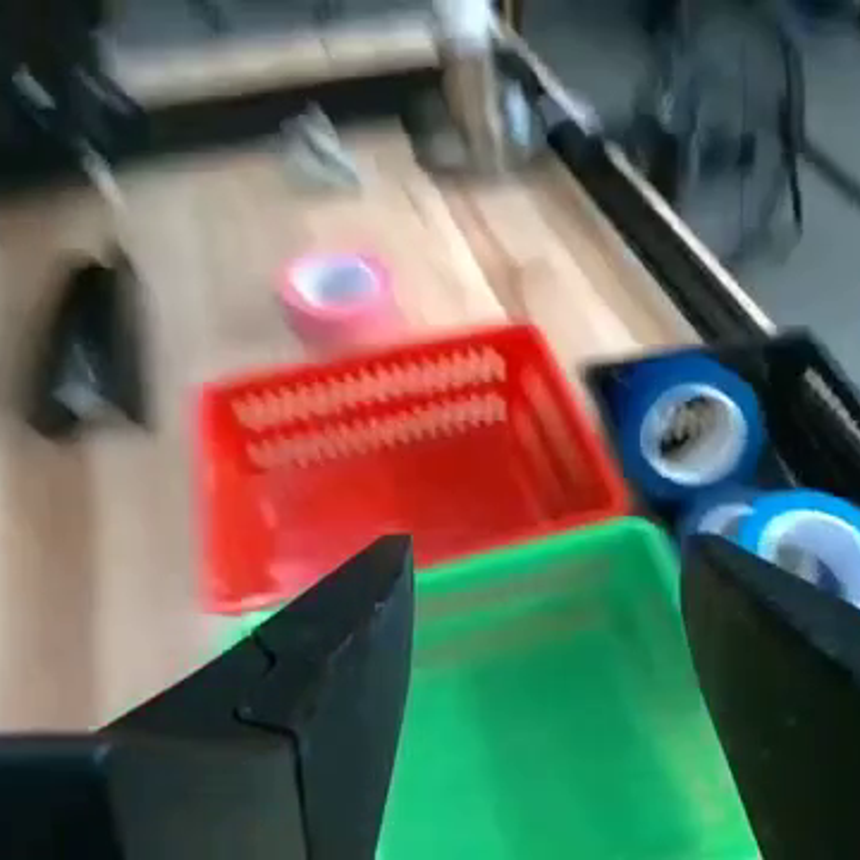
(1) Can you tell me the distance from the gripper's fingers to the red basket at pixel 426,440?
Solution: ~272 millimeters
(2) Which is closer to the gripper's jaws: the blue tape roll at pixel 801,524, or the black basket at pixel 834,450?
Solution: the blue tape roll
